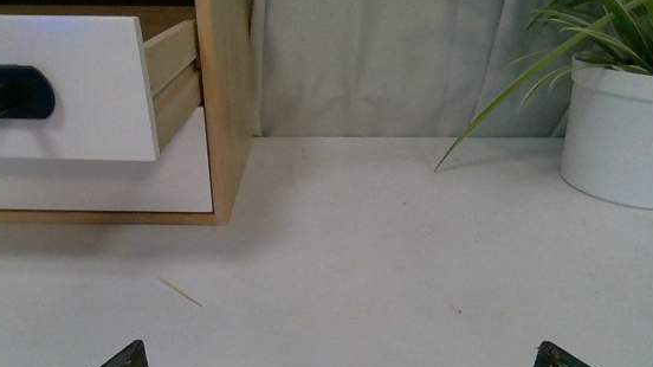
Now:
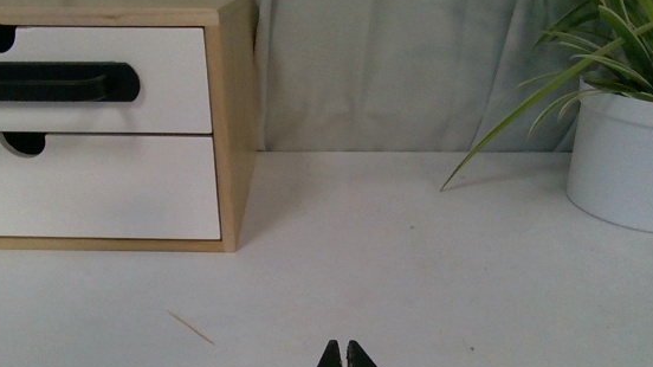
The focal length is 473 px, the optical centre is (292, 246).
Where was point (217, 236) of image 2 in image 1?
[209, 208]
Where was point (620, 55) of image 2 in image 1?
[611, 30]
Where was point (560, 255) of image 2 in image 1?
[551, 228]
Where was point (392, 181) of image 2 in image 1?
[386, 163]
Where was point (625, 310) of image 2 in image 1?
[615, 278]
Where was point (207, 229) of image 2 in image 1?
[199, 201]
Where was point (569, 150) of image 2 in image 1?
[564, 133]
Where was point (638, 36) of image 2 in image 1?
[628, 10]
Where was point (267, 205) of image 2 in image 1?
[261, 184]
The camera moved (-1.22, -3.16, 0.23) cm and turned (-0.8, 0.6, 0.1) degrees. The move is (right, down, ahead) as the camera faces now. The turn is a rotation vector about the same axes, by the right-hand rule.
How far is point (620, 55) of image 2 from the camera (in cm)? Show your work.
In image 1: (611, 30)
Lens distortion: small
Corrected for the turn = (611, 30) rotated by (0.8, -0.6, -0.1) degrees = (605, 23)
Shift in y = 23 - 55 = -32 px
Pixels from centre = 23 - 246 = -223 px
Depth = (focal length * move down - pixels from centre * move ahead) / shift = (473 * (-3.16) - (-223) * 0.23) / (-32) = (-1494.68 - (-51.29)) / (-32) = -1443.39 / (-32) = 45.1 cm
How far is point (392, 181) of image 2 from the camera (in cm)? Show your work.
In image 1: (386, 163)
Lens distortion: small
Corrected for the turn = (386, 163) rotated by (0.8, -0.6, -0.1) degrees = (381, 156)
Shift in y = 156 - 181 = -25 px
Pixels from centre = 156 - 246 = -90 px
Depth = (focal length * move down - pixels from centre * move ahead) / shift = (473 * (-3.16) - (-90) * 0.23) / (-25) = (-1494.68 - (-20.7)) / (-25) = -1473.98 / (-25) = 59.0 cm
